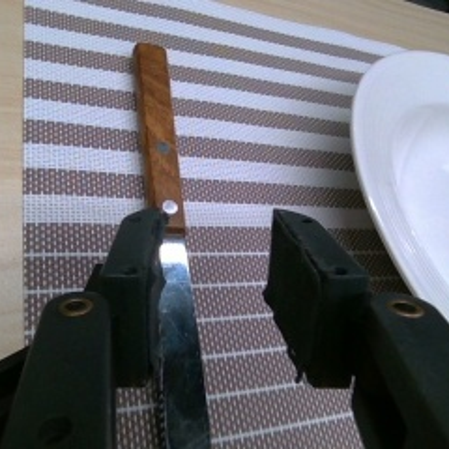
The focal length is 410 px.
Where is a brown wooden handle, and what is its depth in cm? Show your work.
Position in the image: (154, 94)
Edges: (142, 141), (175, 137)
Apparent size = √((175 - 142)² + (141 - 137)²) = 33 px
True size ≈ 1.4 cm
Depth = focal length × true size / apparent size = 410 × 1.4 / 33 = 17.4 cm
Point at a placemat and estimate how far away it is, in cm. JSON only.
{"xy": [266, 72], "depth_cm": 22.5}
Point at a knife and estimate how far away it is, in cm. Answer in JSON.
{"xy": [184, 406], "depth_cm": 10.5}
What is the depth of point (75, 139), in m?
0.163
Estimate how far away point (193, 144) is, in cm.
18.2
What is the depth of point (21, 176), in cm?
14.7
